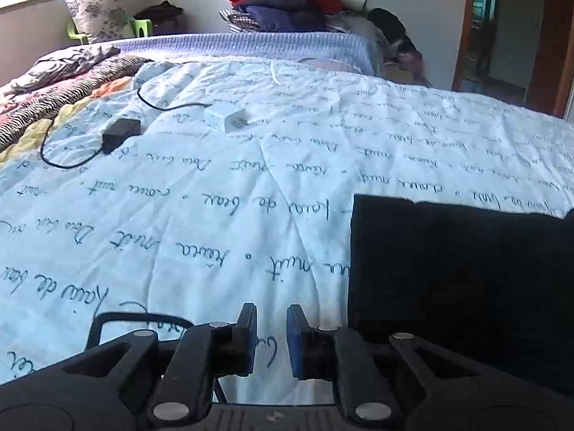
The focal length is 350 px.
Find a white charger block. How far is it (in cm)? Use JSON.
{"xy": [222, 116], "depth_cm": 44.4}
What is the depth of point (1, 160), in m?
0.43
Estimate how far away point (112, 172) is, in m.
0.34
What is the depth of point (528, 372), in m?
0.16
